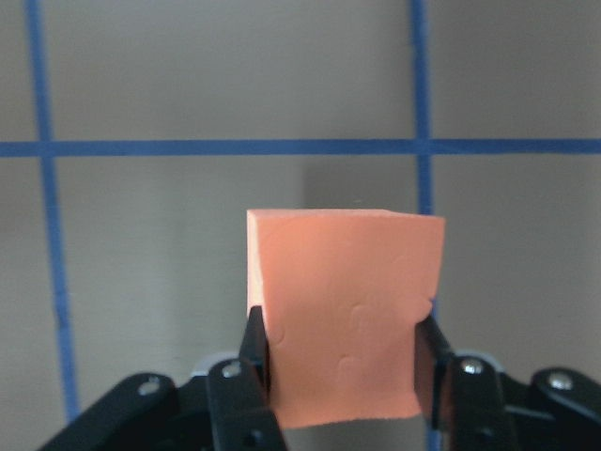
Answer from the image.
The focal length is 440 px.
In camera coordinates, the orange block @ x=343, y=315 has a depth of 5 in.
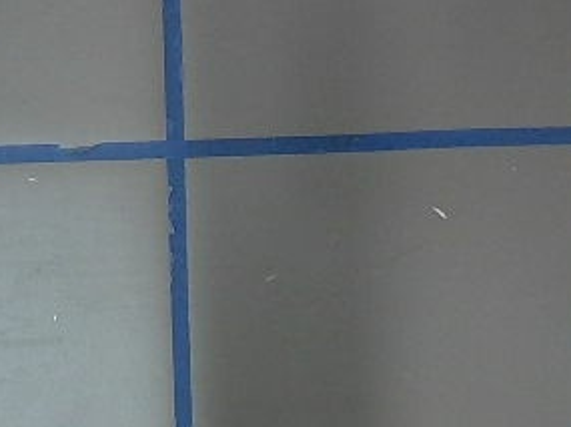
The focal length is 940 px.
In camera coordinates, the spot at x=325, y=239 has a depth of 21 in.
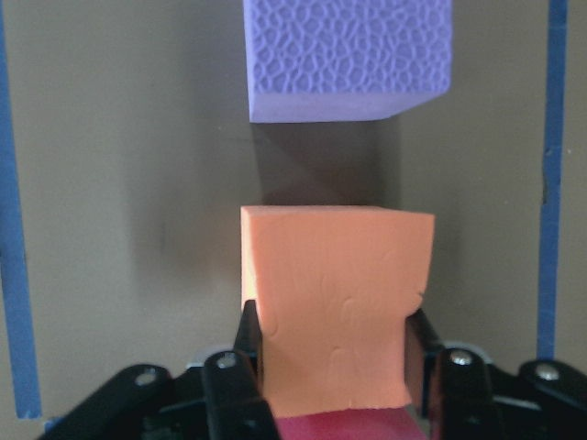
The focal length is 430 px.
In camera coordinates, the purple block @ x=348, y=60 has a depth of 5 in.
